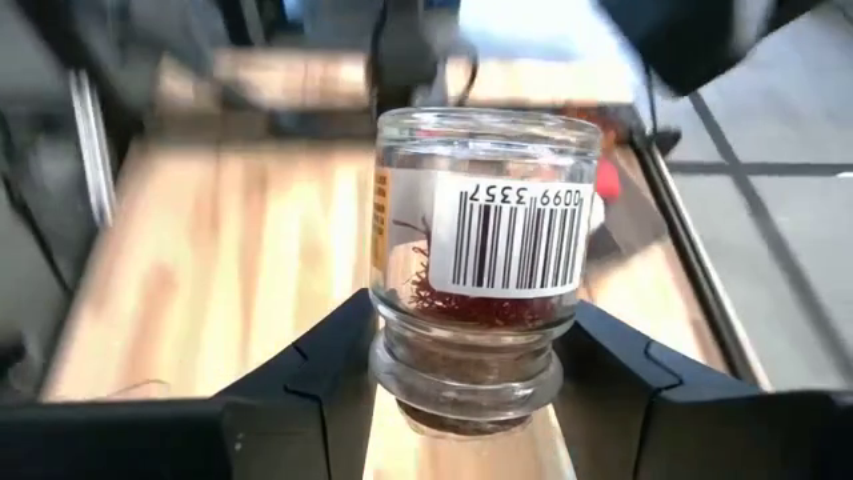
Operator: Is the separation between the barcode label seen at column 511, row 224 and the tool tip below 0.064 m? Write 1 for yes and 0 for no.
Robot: 1
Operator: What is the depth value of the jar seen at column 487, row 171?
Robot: 0.07 m.
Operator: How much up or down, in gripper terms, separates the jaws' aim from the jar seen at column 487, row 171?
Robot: Up: 0.04 m.
